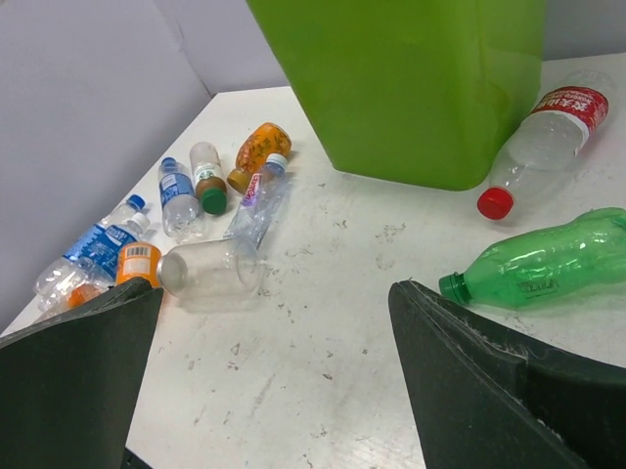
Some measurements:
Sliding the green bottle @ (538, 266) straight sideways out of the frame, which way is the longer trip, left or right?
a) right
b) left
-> b
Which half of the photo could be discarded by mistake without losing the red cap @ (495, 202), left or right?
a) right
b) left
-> b
